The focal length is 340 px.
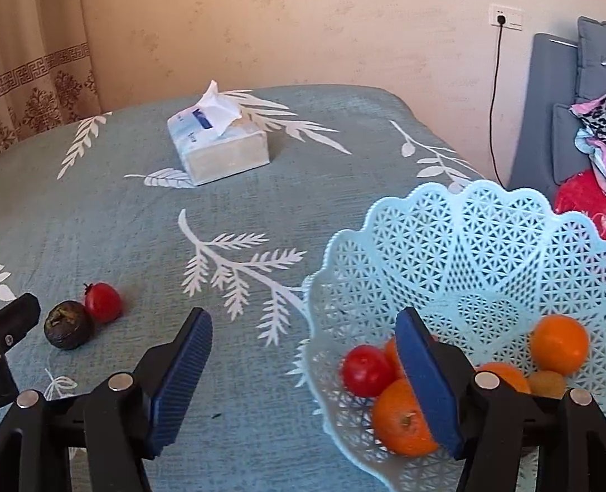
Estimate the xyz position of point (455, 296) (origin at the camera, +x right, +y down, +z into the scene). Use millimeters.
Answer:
(107, 36, 223)

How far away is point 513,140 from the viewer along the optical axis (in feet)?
4.284

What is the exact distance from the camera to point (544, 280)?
0.201 m

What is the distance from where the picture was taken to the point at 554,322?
6.23 inches

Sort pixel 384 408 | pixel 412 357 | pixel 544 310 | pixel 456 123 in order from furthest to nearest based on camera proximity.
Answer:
pixel 456 123, pixel 544 310, pixel 384 408, pixel 412 357

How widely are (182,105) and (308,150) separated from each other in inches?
9.65

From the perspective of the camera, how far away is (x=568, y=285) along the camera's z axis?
18.7cm

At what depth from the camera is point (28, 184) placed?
0.387 metres

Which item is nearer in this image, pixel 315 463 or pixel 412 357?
pixel 412 357

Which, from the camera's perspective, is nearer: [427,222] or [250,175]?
[427,222]

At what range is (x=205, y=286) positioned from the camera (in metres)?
0.250

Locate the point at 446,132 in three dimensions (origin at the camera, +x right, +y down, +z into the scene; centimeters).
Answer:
(58.7, -45.4, 125.6)

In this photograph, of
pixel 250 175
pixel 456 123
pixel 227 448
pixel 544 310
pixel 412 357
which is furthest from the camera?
pixel 456 123

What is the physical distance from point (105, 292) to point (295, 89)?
1.411ft

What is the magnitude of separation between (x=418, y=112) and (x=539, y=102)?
22.38 inches

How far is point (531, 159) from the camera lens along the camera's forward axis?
124.1cm

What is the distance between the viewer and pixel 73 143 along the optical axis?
45.1 cm

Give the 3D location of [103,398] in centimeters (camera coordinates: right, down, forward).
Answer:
(-4.8, 3.7, 6.7)

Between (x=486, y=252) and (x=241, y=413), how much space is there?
198 millimetres

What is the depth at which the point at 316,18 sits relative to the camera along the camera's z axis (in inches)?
36.88

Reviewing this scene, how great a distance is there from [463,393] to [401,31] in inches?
48.75

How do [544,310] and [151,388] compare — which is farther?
[544,310]

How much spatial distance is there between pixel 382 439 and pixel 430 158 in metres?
0.327
